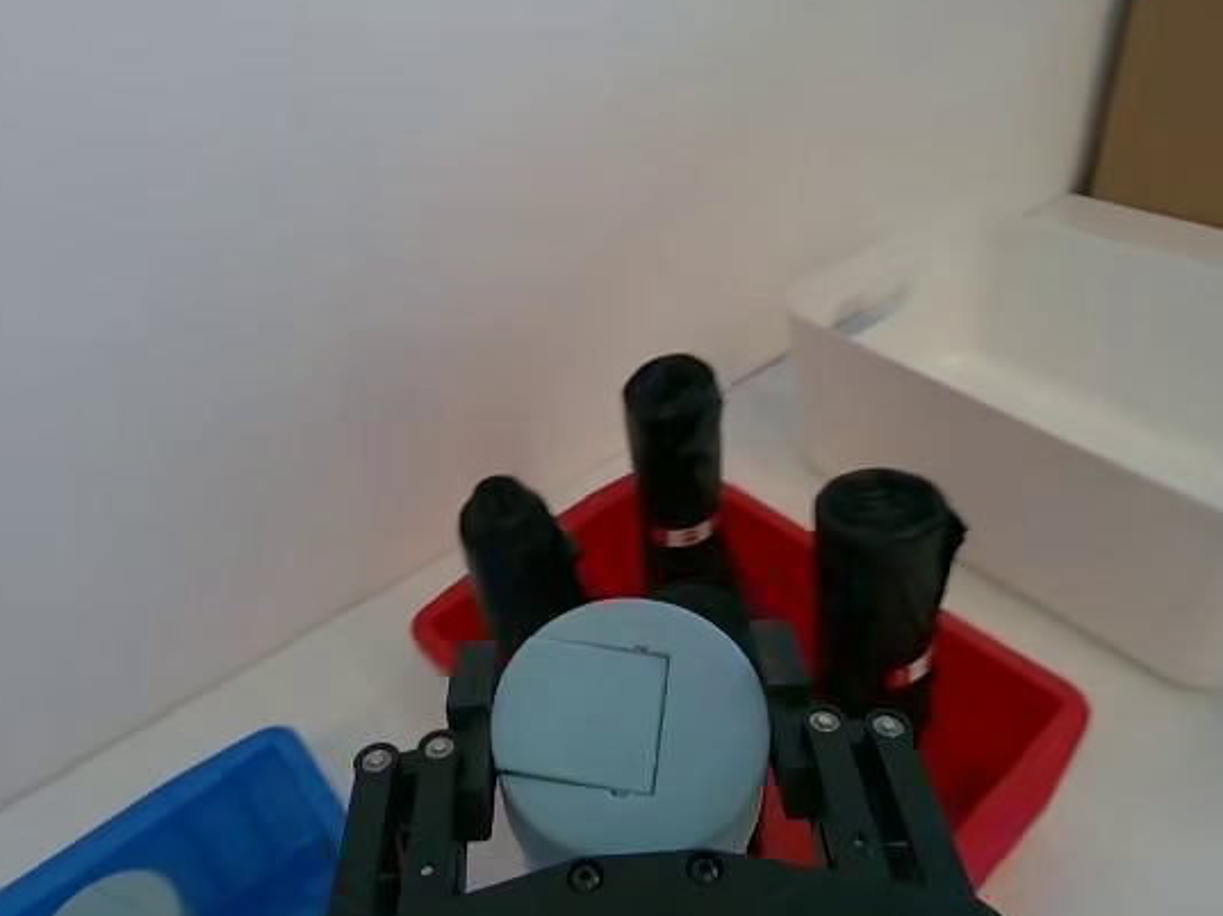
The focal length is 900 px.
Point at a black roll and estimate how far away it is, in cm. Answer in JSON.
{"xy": [891, 534], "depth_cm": 30.4}
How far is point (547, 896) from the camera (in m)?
0.124
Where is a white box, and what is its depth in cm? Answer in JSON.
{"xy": [1089, 367], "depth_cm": 58.3}
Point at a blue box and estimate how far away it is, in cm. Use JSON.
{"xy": [244, 830], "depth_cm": 36.7}
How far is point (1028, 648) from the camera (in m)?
0.449
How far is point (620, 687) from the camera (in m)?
0.163
